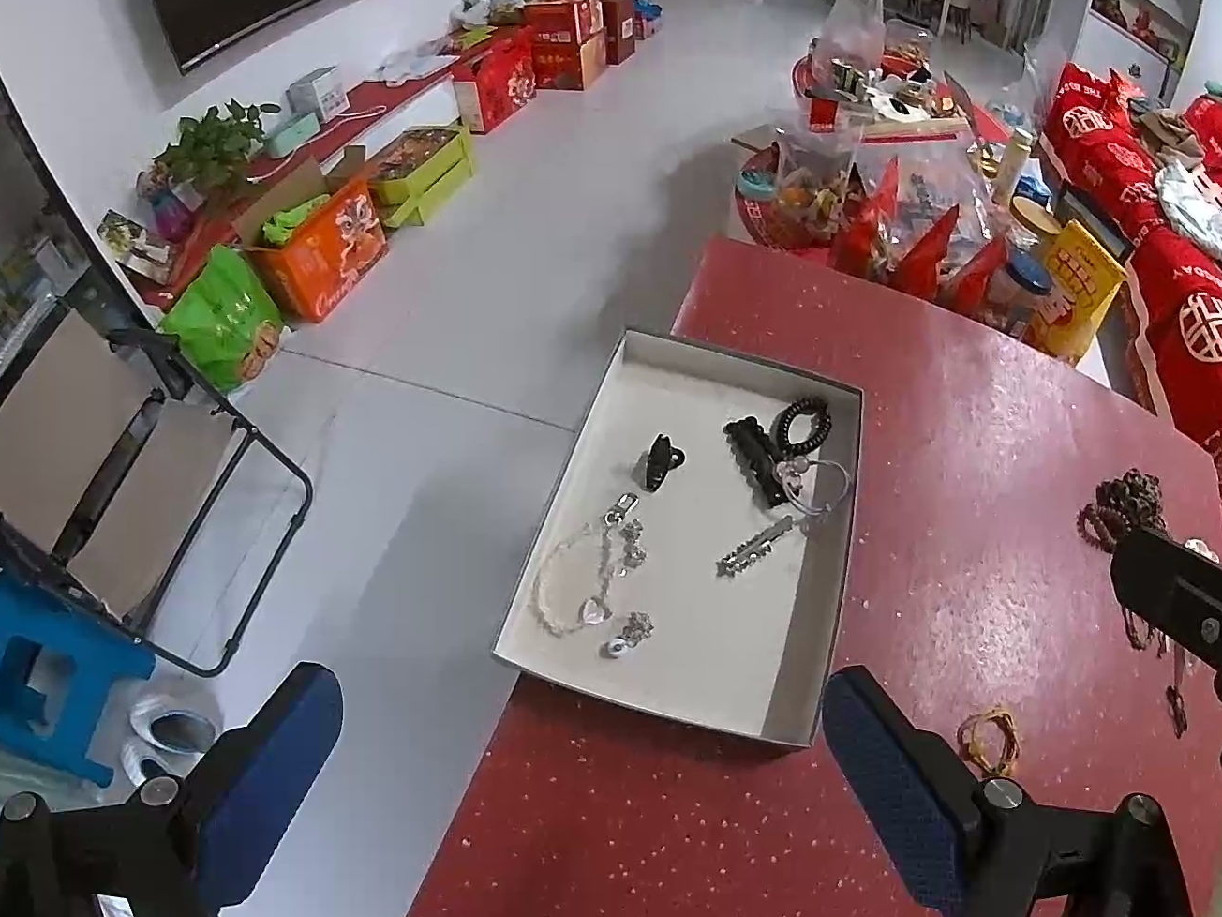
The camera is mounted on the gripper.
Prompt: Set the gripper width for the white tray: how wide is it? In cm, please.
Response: 21.7

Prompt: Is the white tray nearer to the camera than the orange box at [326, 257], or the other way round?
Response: white tray

